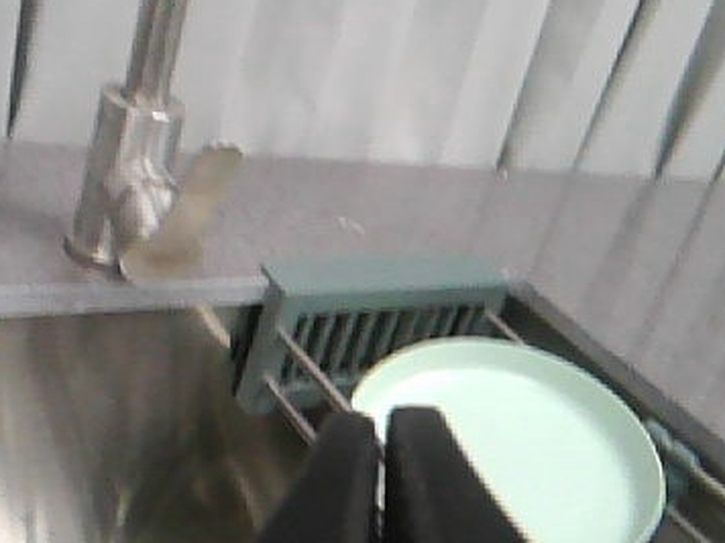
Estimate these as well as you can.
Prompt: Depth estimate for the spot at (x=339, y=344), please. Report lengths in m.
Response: 0.637

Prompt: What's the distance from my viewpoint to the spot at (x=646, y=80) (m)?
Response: 0.950

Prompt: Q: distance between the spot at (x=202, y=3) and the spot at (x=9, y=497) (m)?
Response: 0.333

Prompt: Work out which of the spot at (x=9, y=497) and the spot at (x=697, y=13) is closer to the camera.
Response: spot at (x=9, y=497)

